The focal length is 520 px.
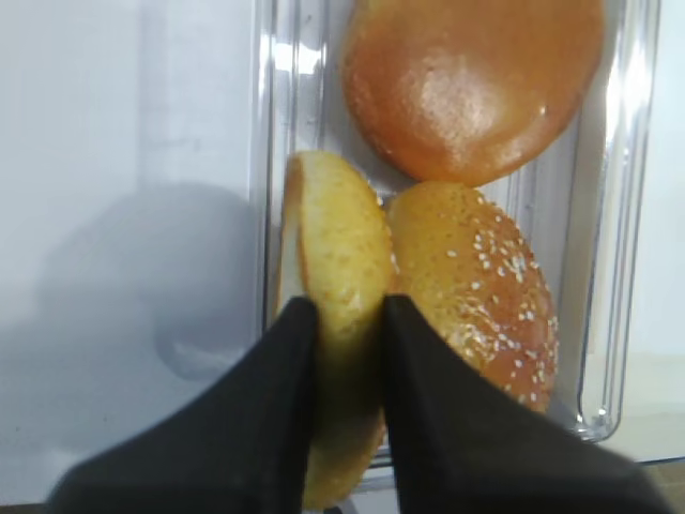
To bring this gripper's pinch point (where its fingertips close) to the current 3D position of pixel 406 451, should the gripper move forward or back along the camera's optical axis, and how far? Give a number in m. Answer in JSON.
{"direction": "back", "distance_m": 0.034}

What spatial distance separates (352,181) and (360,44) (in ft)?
0.220

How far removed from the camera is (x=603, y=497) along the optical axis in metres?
0.049

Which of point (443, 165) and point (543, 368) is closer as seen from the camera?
point (543, 368)

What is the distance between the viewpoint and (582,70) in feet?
0.621

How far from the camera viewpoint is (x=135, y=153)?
18.1 centimetres

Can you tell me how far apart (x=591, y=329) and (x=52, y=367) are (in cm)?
22.3

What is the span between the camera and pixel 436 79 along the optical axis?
0.175 m

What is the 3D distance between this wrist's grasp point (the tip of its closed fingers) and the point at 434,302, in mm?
29

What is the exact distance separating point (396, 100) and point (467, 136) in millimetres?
29

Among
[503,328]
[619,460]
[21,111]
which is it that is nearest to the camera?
[619,460]

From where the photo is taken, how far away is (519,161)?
0.197 metres

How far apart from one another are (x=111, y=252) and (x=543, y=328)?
0.475ft

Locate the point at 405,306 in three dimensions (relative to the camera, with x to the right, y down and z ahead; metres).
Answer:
(0.013, 0.016, 0.112)

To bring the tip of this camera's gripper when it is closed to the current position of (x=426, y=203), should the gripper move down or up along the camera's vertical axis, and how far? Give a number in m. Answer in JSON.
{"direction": "up", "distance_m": 0.036}

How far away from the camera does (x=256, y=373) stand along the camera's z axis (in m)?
0.084

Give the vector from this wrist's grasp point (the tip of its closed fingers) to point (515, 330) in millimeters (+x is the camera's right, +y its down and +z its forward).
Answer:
(47, -1, 26)

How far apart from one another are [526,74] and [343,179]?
3.79 inches

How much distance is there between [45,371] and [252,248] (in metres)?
0.081

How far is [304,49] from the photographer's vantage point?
193 millimetres

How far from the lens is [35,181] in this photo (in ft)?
0.570

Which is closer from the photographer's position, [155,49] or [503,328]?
[503,328]

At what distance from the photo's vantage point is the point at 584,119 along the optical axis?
212 mm

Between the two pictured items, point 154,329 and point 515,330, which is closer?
point 515,330

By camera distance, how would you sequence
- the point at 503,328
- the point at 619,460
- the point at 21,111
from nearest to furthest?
1. the point at 619,460
2. the point at 503,328
3. the point at 21,111

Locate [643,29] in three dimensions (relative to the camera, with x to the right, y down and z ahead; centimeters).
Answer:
(13.2, -8.9, 23.2)

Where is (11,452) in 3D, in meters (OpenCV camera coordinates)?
(-0.114, 0.075, 0.180)
